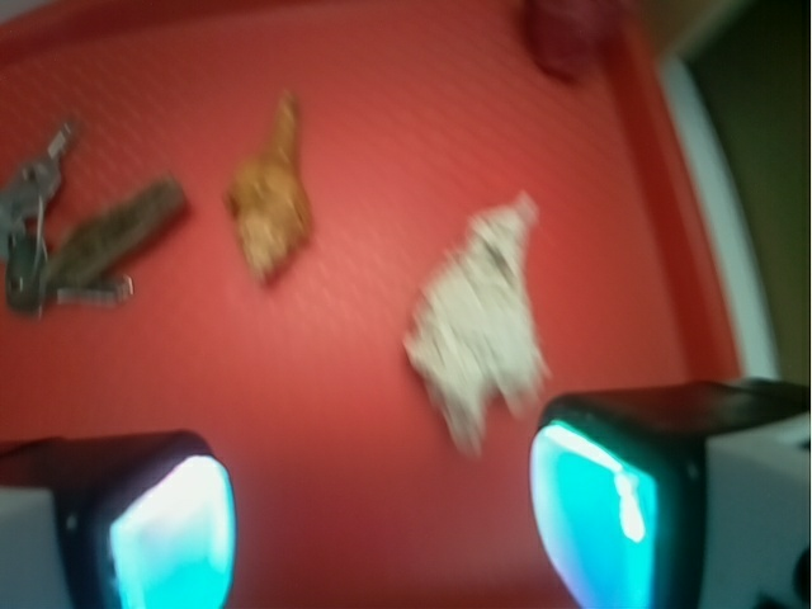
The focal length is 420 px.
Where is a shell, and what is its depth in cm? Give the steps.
Location: (268, 204)
Edges: (228, 194), (302, 185)
Size in the image = sqrt((302 - 228)^2 + (194 - 185)^2) = 75 px
True size: about 2.8 cm
Depth = focal length * true size / size in the image = 420 * 2.8 / 75 = 15.7 cm
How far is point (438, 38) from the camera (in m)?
0.19
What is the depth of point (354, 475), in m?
0.17
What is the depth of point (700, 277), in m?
0.18
